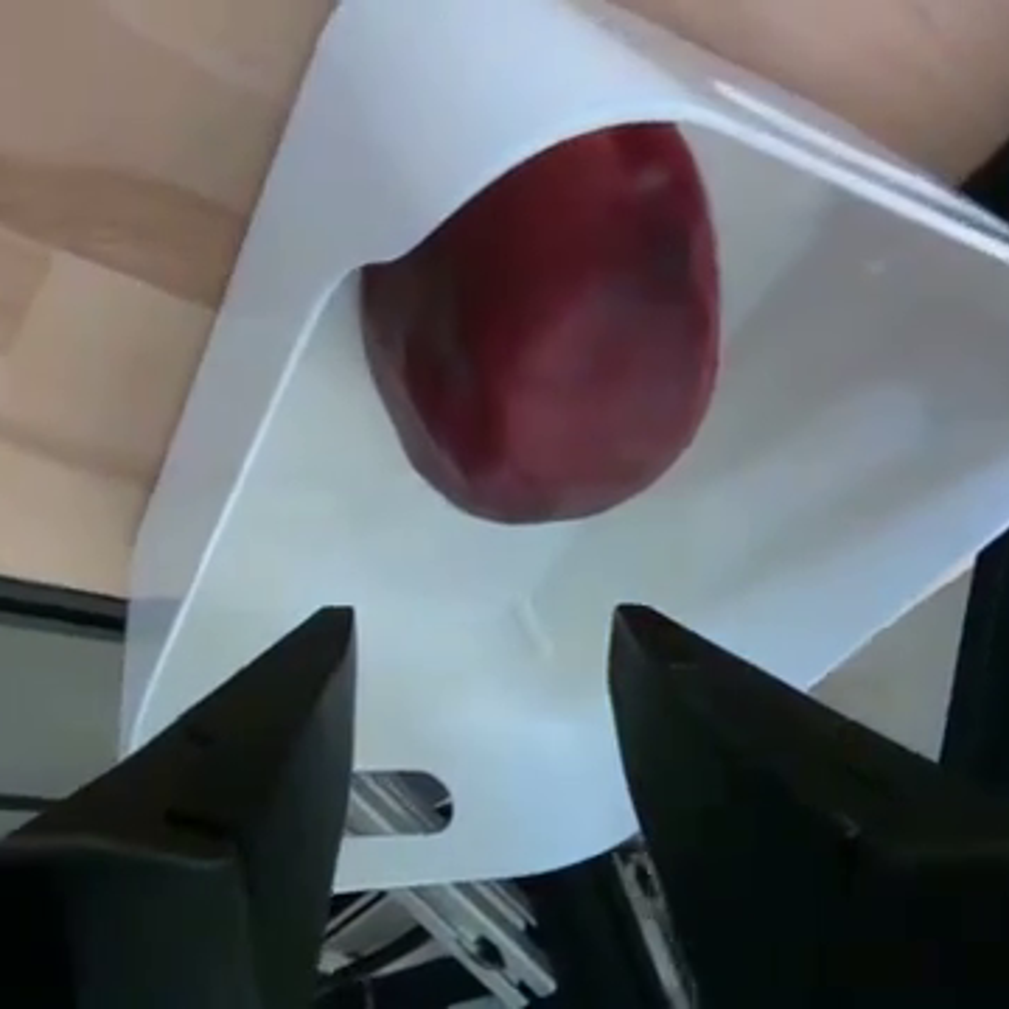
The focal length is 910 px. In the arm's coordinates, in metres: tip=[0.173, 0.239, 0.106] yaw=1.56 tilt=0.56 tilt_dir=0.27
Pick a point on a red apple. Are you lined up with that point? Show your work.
Red apple: at (550, 320)
Spot straight below the gripper: (418, 314)
Offset right in the picture ~ 0.019 m
Offset up in the picture ~ 0.003 m
Picture right, in the arm's axes = (cos(yaw), sin(yaw)) = (cos(1.56), sin(1.56)) = (0.011, 1.000)
Picture up, in the arm's axes = (-sin(yaw), cos(yaw)) = (-1.000, 0.011)
Move = offset right * picture right + offset up * picture up = 0.019 * (0.011, 1.000) + 0.003 * (-1.000, 0.011) = (-0.003, 0.019) m
New position = tip + move = (0.173, 0.239) + (-0.003, 0.019) = (0.170, 0.258) m
Length of the move = sqrt((-0.003)**2 + 0.019**2) = 0.019 m
Lined up (within 0.02 m)? 0.019 < 0.02, so yes
